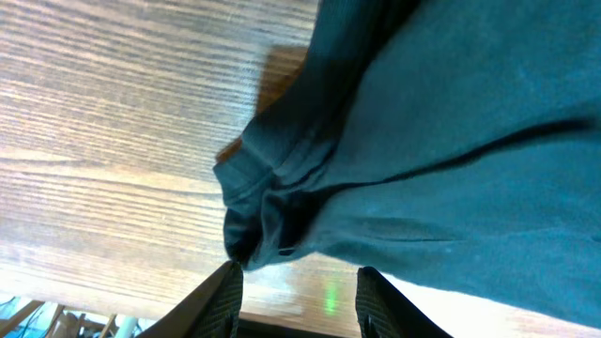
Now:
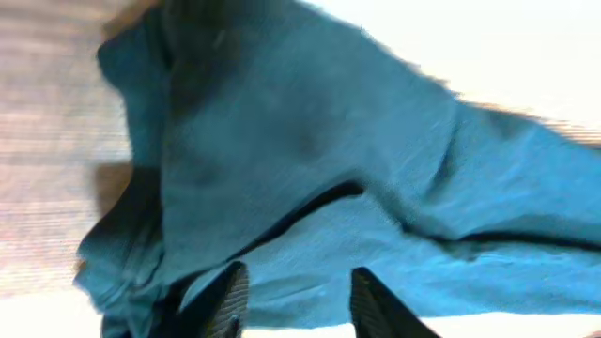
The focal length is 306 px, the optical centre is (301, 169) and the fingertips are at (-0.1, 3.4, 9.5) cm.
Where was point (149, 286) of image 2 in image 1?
[297, 187]
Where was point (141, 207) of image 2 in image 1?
[316, 101]
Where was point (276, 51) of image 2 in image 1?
out of view
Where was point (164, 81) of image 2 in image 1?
out of view
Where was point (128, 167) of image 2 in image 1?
[303, 55]
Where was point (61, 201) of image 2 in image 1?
[224, 82]
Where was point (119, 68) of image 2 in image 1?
out of view
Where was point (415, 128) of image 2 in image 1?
out of view
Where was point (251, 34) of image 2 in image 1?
out of view
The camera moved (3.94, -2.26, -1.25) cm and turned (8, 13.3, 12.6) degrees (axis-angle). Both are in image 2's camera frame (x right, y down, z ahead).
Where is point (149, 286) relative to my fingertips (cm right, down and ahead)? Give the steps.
Match in image 1: (297, 187)
Lens distortion: small
With the camera's turn undone = (297, 187) rotated by (-8, -13.3, -12.6) degrees = (233, 240)
Shift in x = 233 − 149 = 84 px
Pixels from centre = 233 − 301 = -68 px
Depth = (focal length × move right − pixels from centre × move ahead) / shift = (306 × 3.94 − (-68) × (-1.25)) / 84 = (1205.64 − 85) / 84 = 1120.64 / 84 = 13.3 cm
Right of the camera = (x − centre x) × depth / focal length = (149 − 301) × 13.3 / 306 = -6.6 cm
Down from the camera = (y − centre y) × depth / focal length = (286 − 169) × 13.3 / 306 = 5.1 cm
Offset = (right, down, depth) − fingertips = (-6.6, 5.1, 13.3) − (-0.1, 3.4, 9.5) = (-6.5, 1.7, 3.8) cm
Would the fingertips close on that exact spot? no
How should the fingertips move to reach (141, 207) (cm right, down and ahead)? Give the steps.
Match in image 1: (316, 101)
Lens distortion: small
With the camera's turn undone = (316, 101) rotated by (-8, -13.3, -12.6) degrees = (235, 150)
Shift in x = 235 − 141 = 94 px
Pixels from centre = 235 − 301 = -66 px
Depth = (focal length × move right − pixels from centre × move ahead) / shift = (306 × 3.94 − (-66) × (-1.25)) / 94 = (1205.64 − 82.5) / 94 = 1123.14 / 94 = 11.9 cm
Right of the camera = (x − centre x) × depth / focal length = (141 − 301) × 11.9 / 306 = -6.2 cm
Down from the camera = (y − centre y) × depth / focal length = (207 − 169) × 11.9 / 306 = 1.5 cm
Offset = (right, down, depth) − fingertips = (-6.2, 1.5, 11.9) − (-0.1, 3.4, 9.5) = (-6.1, -1.9, 2.4) cm
Would the fingertips close on that exact spot? no
